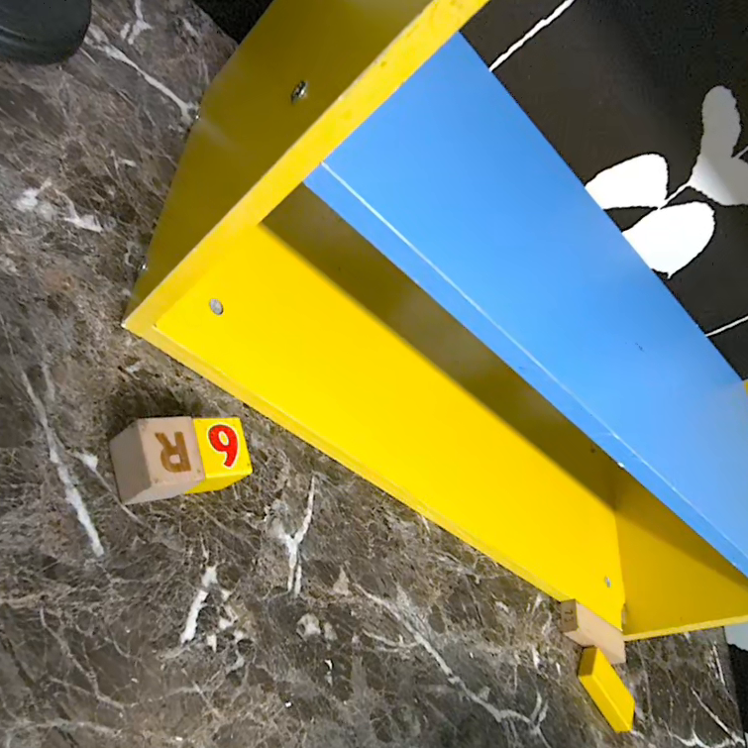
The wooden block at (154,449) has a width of 0.038 metres.
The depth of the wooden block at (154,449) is 0.297 metres.
